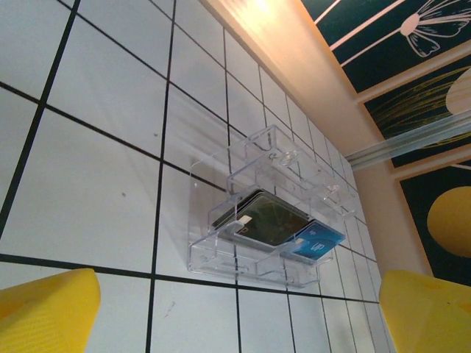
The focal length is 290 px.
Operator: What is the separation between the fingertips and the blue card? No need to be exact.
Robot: 25 centimeters
